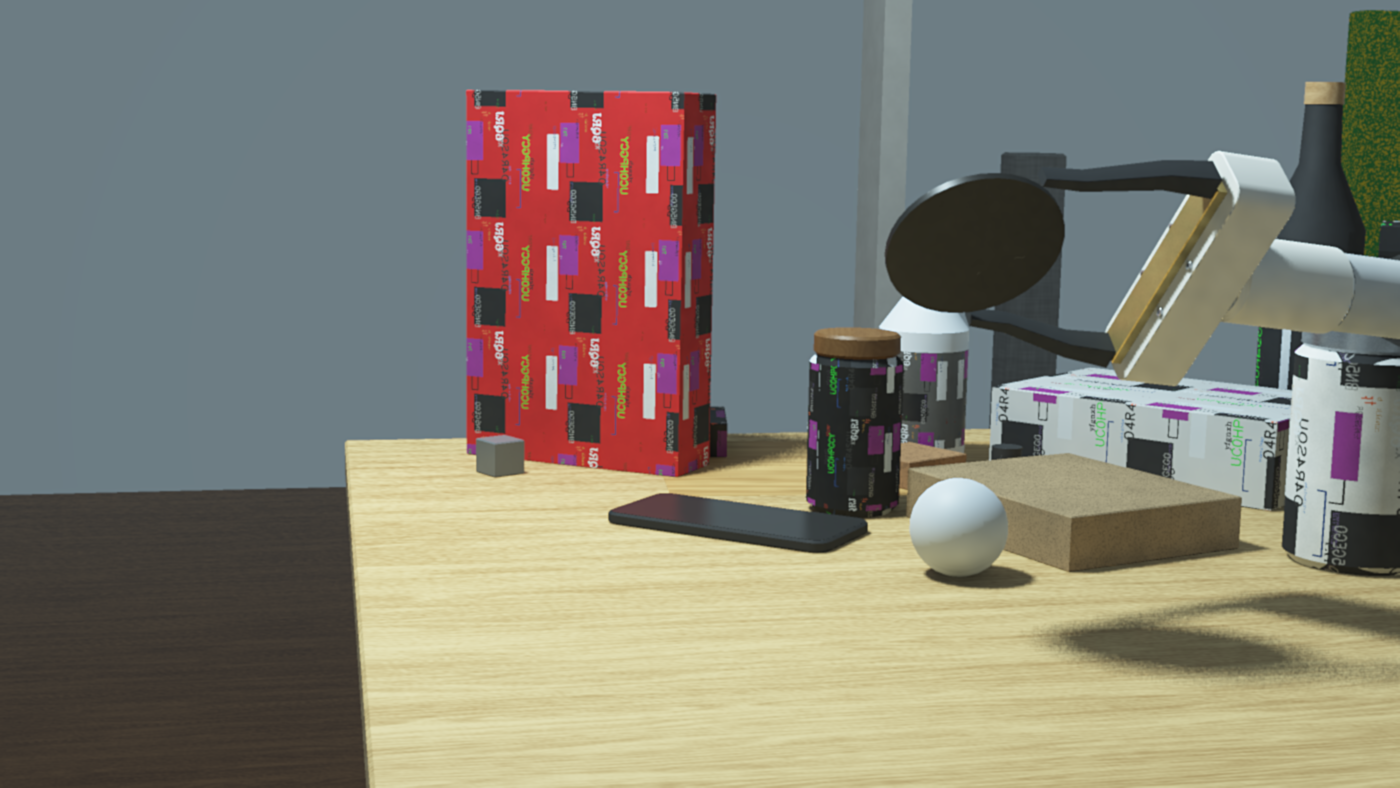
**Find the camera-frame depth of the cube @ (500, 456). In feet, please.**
around 4.3 feet

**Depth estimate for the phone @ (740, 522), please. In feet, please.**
around 3.7 feet

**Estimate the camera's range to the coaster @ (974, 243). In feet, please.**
around 3.0 feet

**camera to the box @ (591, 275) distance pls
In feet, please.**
around 4.3 feet

